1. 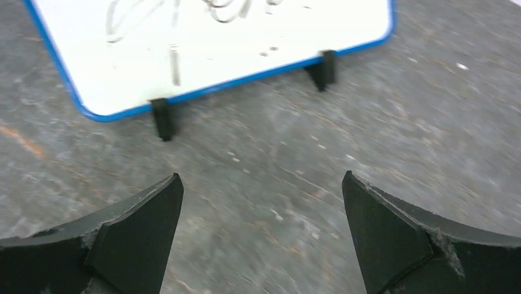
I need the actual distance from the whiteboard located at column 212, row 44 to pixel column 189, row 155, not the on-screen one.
Roughly 9.6cm.

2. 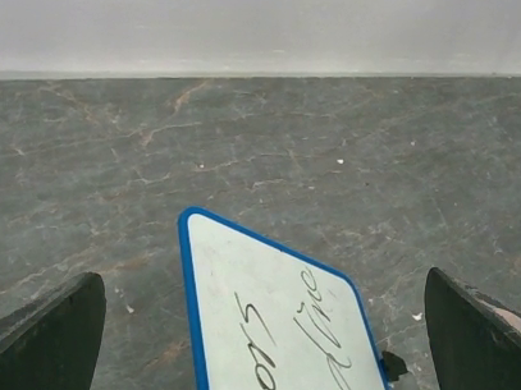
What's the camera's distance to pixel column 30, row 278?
It's 51.3cm away.

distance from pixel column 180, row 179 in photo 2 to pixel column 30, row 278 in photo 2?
It comes to 18.2cm.

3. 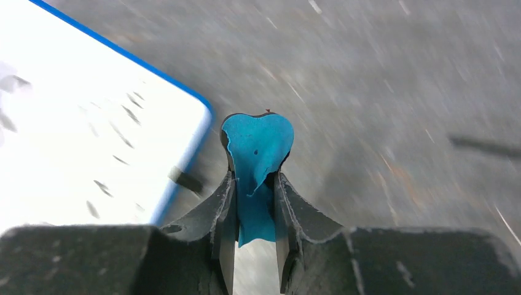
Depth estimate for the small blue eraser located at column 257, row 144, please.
The camera is 13.3cm from the small blue eraser located at column 257, row 144.

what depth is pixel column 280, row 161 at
I'd estimate 13.5cm.

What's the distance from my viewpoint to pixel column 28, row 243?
Roughly 3.3cm from the viewpoint.

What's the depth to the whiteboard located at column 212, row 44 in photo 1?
Looks like 23.5cm.

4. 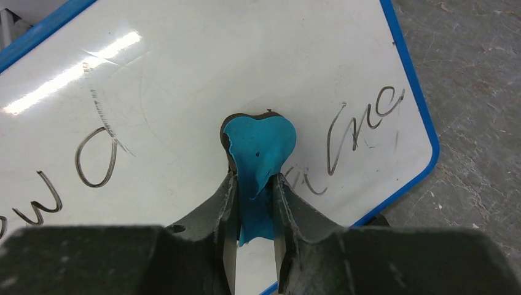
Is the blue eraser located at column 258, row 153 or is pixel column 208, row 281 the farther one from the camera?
That's the blue eraser located at column 258, row 153.

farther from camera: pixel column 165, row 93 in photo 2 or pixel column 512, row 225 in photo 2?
Pixel column 165, row 93 in photo 2, by depth.

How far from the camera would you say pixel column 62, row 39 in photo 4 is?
Depth: 11.5cm.

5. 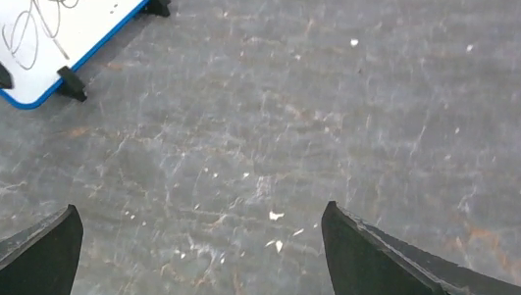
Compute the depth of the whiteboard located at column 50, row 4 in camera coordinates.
45.2cm.

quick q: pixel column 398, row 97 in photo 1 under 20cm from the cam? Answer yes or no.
No

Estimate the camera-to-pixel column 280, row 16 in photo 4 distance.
The depth is 12.6cm.

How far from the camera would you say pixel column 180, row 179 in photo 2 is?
Somewhere near 60.2cm.

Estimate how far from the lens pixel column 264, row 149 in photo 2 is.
63.9cm.

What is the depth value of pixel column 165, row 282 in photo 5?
Somewhere near 30.0cm.

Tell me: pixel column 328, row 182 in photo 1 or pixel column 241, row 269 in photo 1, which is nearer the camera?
Pixel column 241, row 269 in photo 1, I think.

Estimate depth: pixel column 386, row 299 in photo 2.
It's roughly 52.7cm from the lens.

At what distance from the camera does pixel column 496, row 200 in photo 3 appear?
I'd estimate 21.5cm.

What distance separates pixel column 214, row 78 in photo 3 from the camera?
I'd estimate 32.8cm.

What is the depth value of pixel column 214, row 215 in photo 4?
Roughly 8.7cm.

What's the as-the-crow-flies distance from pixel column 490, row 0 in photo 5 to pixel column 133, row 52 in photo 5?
Somewhere around 36.7cm.

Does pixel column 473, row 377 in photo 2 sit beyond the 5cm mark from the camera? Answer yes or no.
Yes

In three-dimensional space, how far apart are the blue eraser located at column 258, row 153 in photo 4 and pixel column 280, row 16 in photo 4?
Roughly 6.7cm.

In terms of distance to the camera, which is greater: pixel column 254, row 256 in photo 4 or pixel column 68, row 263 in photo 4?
Farther: pixel column 254, row 256 in photo 4

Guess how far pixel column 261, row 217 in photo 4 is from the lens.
I'd say 13.2cm.

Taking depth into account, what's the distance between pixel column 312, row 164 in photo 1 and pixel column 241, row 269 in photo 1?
10.2cm

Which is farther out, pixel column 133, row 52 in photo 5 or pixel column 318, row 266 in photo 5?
Pixel column 133, row 52 in photo 5.

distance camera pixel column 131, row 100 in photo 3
About 25.4cm.

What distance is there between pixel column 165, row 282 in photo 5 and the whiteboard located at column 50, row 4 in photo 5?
Straight line: 34.2cm.

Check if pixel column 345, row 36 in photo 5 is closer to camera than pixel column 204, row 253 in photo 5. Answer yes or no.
No

